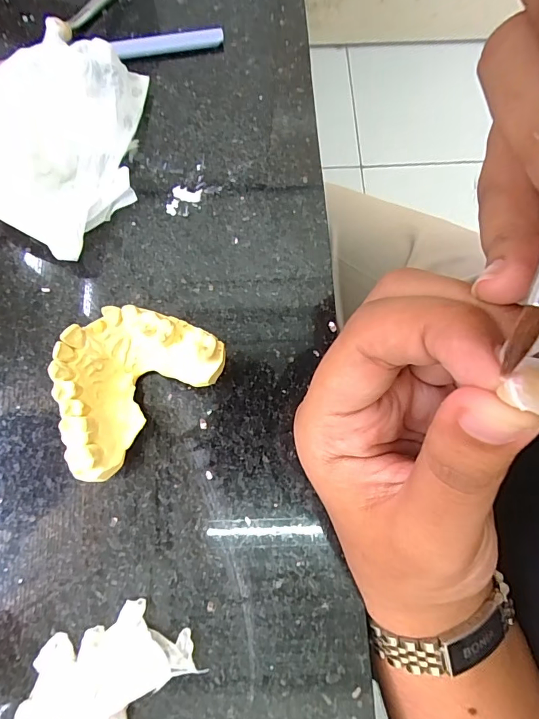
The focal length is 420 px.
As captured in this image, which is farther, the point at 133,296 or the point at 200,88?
the point at 200,88

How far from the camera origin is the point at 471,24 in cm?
120.6

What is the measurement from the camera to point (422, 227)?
47.1 cm

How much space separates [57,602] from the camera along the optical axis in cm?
15.6

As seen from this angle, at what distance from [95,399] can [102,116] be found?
0.432 feet

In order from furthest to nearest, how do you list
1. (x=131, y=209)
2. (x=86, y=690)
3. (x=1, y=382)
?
(x=131, y=209), (x=1, y=382), (x=86, y=690)

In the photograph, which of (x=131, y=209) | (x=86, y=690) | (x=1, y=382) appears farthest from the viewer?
(x=131, y=209)

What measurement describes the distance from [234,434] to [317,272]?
0.08 m

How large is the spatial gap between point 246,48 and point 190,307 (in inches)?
5.73

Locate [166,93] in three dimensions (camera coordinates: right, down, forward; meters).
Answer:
(-0.053, -0.137, 0.211)

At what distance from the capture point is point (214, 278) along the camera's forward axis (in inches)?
7.51

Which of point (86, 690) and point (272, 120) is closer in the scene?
point (86, 690)

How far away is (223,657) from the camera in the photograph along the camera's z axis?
156 millimetres

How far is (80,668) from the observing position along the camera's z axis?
146 mm

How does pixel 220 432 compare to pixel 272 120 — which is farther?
pixel 272 120

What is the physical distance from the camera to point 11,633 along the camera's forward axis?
6.00 inches

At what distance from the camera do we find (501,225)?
0.11 m

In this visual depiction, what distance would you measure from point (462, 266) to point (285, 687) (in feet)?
1.29

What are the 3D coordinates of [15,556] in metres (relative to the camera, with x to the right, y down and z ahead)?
(-0.099, 0.077, 0.158)

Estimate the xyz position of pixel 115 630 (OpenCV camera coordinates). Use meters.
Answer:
(-0.057, 0.100, 0.153)

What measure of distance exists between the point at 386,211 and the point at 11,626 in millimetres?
499

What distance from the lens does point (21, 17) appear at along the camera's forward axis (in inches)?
8.51

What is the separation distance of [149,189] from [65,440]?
124 mm
